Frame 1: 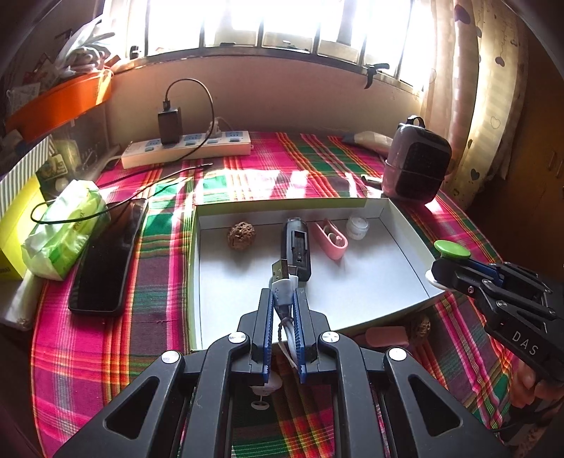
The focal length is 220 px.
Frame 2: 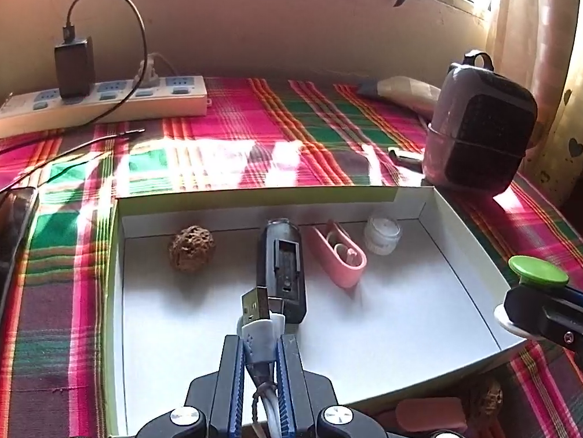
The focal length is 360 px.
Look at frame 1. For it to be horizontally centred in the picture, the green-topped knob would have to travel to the left.
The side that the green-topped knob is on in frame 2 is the right.
